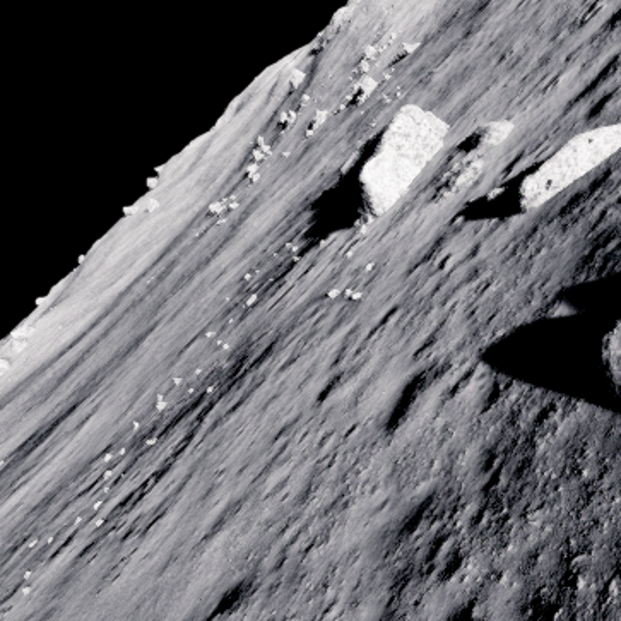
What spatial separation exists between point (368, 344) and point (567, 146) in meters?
6.41

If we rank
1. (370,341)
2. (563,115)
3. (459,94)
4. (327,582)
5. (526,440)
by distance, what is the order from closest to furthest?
1. (526,440)
2. (327,582)
3. (370,341)
4. (563,115)
5. (459,94)

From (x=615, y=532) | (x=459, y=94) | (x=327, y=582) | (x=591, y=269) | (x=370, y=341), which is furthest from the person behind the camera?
(x=459, y=94)

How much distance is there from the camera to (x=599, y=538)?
5.18 meters

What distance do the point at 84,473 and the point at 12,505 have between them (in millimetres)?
7215

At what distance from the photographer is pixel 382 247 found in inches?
701

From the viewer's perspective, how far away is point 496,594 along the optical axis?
5686 mm

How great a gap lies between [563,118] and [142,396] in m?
20.7

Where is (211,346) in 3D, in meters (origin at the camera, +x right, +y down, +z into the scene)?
(-4.06, 1.56, 24.20)

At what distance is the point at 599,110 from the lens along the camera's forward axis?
1344cm

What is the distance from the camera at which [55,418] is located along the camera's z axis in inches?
1535

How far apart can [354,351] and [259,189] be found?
167 ft

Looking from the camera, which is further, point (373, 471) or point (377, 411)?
point (377, 411)

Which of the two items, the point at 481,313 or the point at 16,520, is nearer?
the point at 481,313

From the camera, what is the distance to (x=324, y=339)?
15.4m

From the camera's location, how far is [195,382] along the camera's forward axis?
21601 mm

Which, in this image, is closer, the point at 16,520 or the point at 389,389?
the point at 389,389

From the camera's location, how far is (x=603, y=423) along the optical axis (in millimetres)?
6215

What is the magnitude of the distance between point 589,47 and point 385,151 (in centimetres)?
796

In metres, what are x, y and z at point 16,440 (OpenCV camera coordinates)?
(-21.24, 9.67, 43.76)

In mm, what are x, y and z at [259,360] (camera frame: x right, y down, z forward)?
(-1554, 1626, 18150)

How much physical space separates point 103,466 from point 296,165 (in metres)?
39.0

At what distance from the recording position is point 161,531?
13.7m
